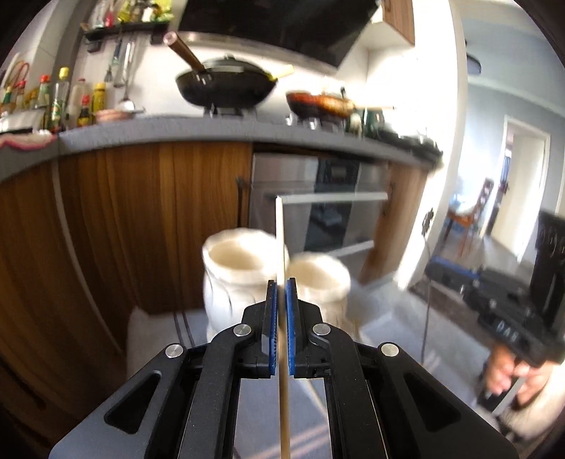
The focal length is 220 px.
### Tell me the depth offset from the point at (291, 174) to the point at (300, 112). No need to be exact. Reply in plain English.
The offset in depth of the point at (300, 112) relative to the point at (291, 174) is 27 cm.

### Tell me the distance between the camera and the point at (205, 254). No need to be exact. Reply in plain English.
The point at (205, 254) has a depth from the camera of 20 cm.

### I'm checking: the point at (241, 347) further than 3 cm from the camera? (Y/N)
Y

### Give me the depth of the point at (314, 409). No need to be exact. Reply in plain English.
From the lens, the point at (314, 409) is about 19 cm away.

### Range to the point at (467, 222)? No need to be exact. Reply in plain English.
In camera coordinates, the point at (467, 222) has a depth of 164 cm.

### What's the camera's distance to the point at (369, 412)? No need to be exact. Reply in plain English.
The depth of the point at (369, 412) is 4 cm.

